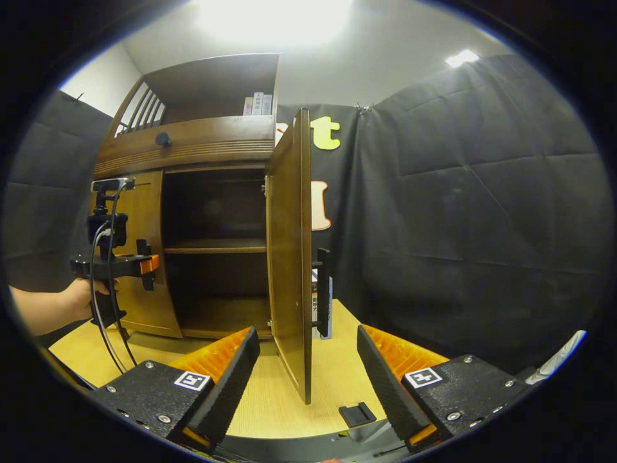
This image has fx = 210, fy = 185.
### checking depth order, the spot at (x=414, y=340) or the spot at (x=346, y=94) nearer the camera?
The spot at (x=414, y=340).

### Could you estimate how much farther the spot at (x=466, y=172) is from the camera than the spot at (x=161, y=263)?
10.4 cm.

### What's the distance to the spot at (x=375, y=293) from the camera position?
91.0 cm.

### Give me the depth of the spot at (x=353, y=158).
126.1 cm.

### For the log: distance between the spot at (x=262, y=105) and the spot at (x=414, y=340)?
123.4 cm.

### Give me the depth of the spot at (x=262, y=105).
68.2 cm.

### Give an estimate of the distance between the spot at (x=353, y=158) and the spot at (x=346, y=94).
67.5 cm.

### What's the 3D distance the spot at (x=375, y=293) to the spot at (x=466, y=172)?
71.8 cm.

